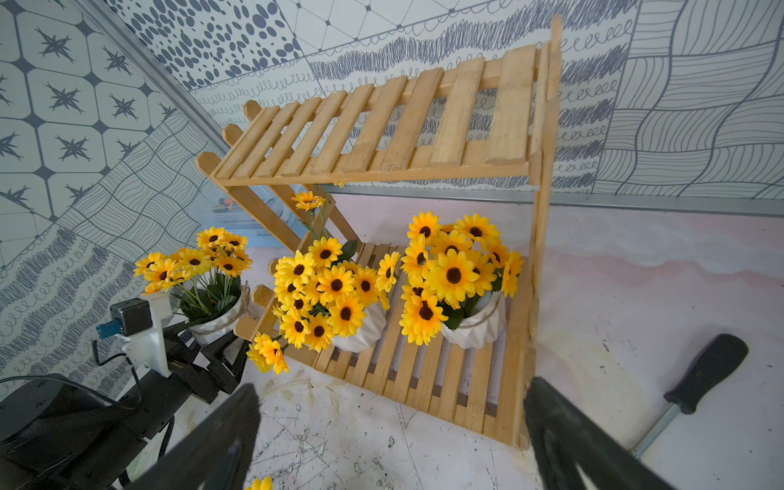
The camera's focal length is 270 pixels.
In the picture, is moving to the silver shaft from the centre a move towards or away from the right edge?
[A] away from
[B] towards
B
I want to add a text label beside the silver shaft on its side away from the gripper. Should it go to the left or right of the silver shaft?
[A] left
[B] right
B
